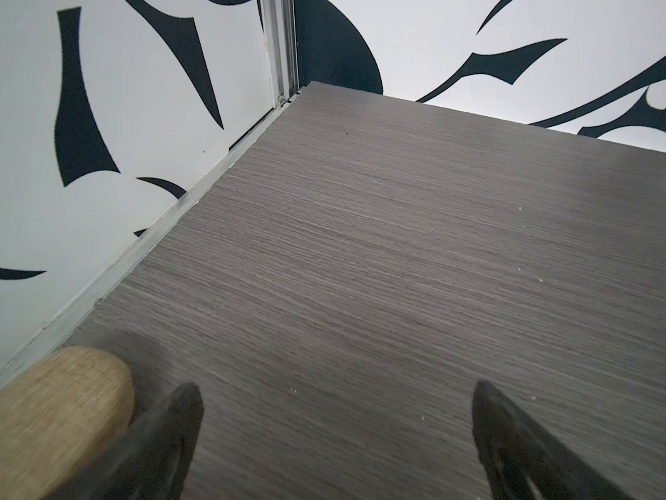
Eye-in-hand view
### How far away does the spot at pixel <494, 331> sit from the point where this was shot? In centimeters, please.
18.2 centimeters

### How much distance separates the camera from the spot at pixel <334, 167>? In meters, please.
0.288 meters

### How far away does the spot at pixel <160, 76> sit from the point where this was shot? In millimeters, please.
257 millimeters

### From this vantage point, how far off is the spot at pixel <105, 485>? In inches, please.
2.5 inches

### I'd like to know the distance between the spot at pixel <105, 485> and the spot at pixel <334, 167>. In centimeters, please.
26.5 centimeters

